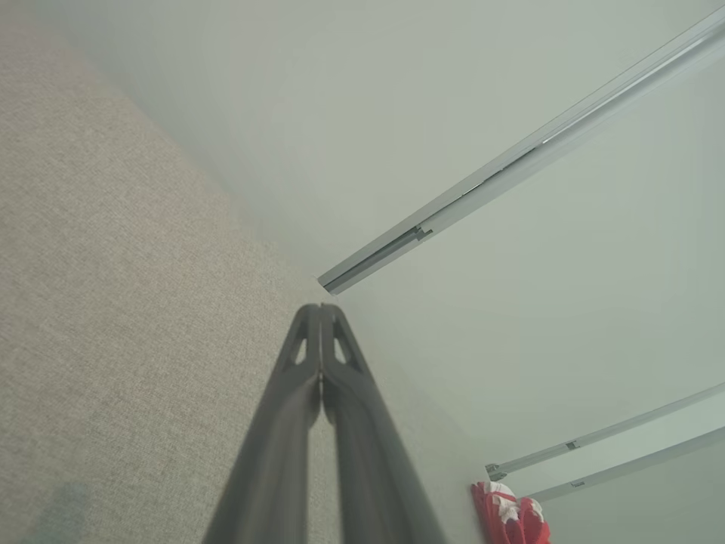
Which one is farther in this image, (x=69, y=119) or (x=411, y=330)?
(x=411, y=330)

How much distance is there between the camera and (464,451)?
672 mm

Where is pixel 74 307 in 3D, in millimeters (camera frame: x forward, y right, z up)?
(180, -154, -19)

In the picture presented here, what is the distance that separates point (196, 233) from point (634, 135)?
821 millimetres

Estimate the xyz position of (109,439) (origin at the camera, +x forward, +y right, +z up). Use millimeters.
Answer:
(163, -123, -82)

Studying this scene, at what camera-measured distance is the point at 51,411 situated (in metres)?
0.15

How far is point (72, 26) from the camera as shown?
513 mm

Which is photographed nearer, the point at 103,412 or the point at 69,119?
the point at 103,412

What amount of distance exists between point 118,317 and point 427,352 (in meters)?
0.89

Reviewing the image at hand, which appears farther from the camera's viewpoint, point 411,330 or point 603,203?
point 411,330

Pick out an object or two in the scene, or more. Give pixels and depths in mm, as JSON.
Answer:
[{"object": "garment", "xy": [511, 514], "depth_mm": 495}]

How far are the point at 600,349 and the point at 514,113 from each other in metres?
0.72

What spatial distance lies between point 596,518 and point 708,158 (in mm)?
984

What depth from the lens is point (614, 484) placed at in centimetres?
111.7

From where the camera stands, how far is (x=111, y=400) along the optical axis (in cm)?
17.3

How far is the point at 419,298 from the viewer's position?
2.969ft

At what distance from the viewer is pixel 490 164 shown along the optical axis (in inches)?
29.38

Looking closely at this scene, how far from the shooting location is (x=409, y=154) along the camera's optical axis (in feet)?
2.33
